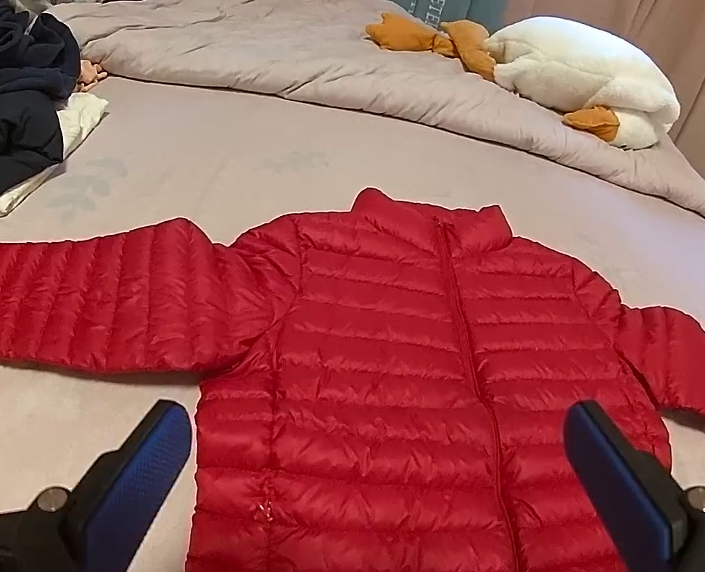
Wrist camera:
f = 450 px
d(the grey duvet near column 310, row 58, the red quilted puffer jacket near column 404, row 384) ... 66 cm
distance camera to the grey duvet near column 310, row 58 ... 75 cm
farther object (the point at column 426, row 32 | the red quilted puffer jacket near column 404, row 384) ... the point at column 426, row 32
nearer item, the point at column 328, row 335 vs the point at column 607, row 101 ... the point at column 328, row 335
